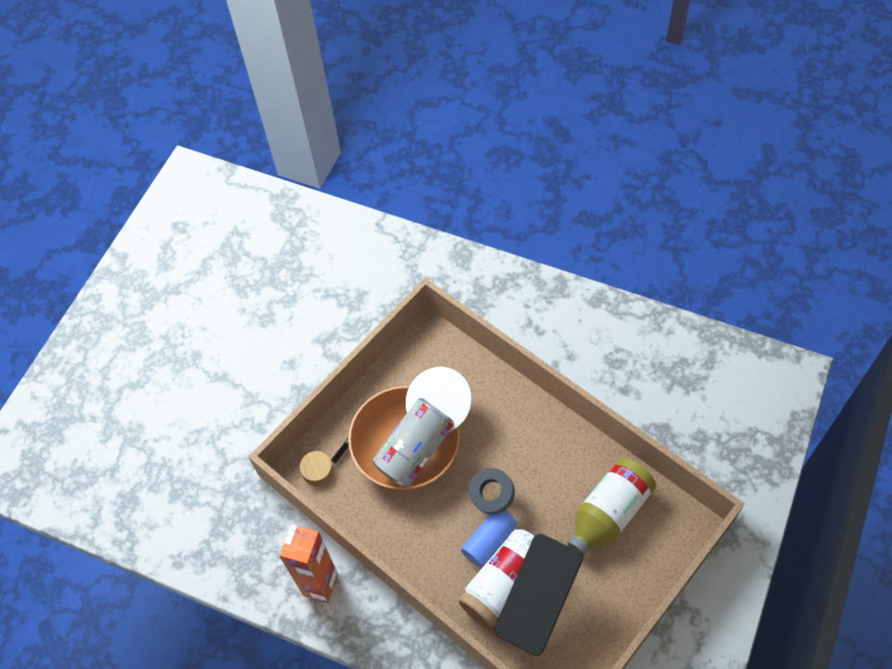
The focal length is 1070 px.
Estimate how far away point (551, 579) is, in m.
1.449
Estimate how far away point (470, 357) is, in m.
1.727
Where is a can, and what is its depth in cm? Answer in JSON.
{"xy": [413, 442], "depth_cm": 154.5}
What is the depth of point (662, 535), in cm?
157.1
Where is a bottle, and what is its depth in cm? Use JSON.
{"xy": [611, 505], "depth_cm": 152.7}
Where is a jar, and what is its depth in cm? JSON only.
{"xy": [495, 581], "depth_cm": 147.8}
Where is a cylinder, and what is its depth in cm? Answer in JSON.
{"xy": [489, 538], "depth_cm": 154.0}
